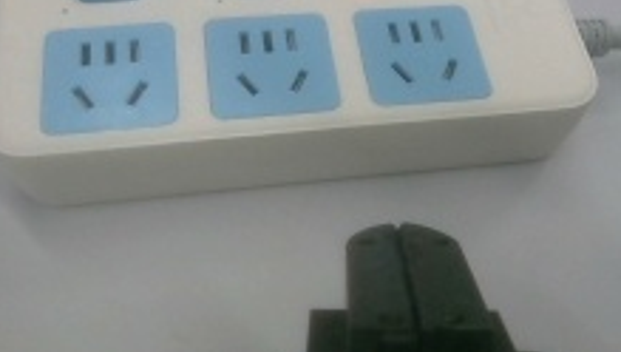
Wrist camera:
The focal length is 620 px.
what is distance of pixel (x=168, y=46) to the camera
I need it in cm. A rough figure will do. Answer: About 17 cm
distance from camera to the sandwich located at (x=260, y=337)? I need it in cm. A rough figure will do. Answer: Not found
